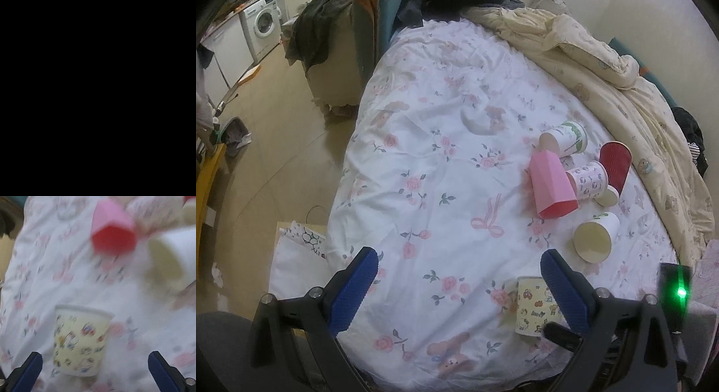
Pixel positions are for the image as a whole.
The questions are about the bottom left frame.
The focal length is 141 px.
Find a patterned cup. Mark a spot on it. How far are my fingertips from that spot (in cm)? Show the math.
Where the fingertips would meet: pixel (96, 353), depth ~ 12.9 cm
Patterned cup: pixel (81, 341), depth ~ 13.4 cm
Ahead = object depth - fingertip depth = 13.4 - 12.9 = 0.5 cm
Right of the fingertips ~ -1.5 cm
Down from the fingertips ~ -1.1 cm
Total distance = sqrt(ahead**2 + right**2 + down**2) = sqrt(0.5**2 + (-1.5)**2 + (-1.1)**2) = 1.9 cm
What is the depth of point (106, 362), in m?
0.17
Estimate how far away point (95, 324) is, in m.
0.13
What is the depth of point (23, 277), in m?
0.27
